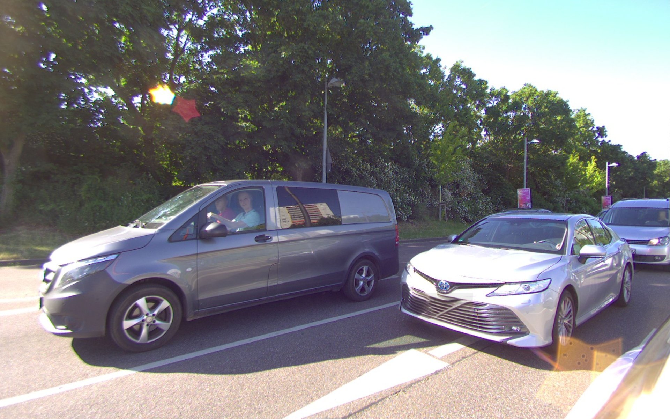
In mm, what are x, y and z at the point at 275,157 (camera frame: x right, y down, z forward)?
(-2739, -2301, 17159)

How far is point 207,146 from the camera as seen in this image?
12098 millimetres

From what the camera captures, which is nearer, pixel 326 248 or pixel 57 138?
pixel 326 248

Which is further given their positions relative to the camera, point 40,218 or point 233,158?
point 233,158

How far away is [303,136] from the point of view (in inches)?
609

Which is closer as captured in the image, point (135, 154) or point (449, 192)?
point (135, 154)

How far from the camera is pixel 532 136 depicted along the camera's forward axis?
27.2 meters

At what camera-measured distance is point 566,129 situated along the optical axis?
26944 mm

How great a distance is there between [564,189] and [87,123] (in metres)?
41.3

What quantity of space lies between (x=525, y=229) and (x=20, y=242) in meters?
13.2

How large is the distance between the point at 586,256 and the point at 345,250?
121 inches

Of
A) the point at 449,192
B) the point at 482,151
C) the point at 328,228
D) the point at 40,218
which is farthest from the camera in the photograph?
the point at 482,151

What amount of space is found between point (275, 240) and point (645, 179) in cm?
6313

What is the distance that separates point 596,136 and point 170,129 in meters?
54.3

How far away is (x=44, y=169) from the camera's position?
12.9 m

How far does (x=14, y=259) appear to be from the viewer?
8603 mm

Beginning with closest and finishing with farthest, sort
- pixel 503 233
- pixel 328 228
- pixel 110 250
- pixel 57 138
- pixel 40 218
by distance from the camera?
pixel 110 250 → pixel 328 228 → pixel 503 233 → pixel 40 218 → pixel 57 138

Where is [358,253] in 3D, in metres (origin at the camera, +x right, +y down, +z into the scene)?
(0.45, 0.74, 5.50)

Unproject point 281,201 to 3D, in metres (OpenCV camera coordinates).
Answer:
(-0.68, -0.06, 4.79)

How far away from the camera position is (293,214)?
4.82m

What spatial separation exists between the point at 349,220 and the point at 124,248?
3095 millimetres

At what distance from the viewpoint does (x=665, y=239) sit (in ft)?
27.6

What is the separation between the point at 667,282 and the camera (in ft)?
23.0
